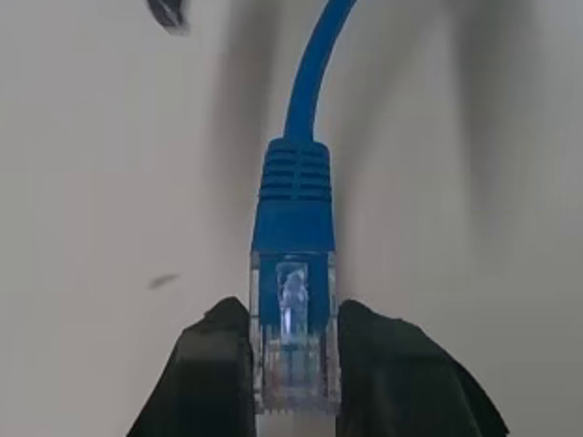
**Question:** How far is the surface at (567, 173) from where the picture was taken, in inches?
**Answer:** ~6 inches

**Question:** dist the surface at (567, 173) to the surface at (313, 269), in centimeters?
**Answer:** ~7 centimeters

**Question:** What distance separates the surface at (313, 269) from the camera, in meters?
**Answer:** ~0.10 meters

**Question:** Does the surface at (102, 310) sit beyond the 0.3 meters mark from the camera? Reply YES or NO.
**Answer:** NO

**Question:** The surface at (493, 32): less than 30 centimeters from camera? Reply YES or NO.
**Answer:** YES

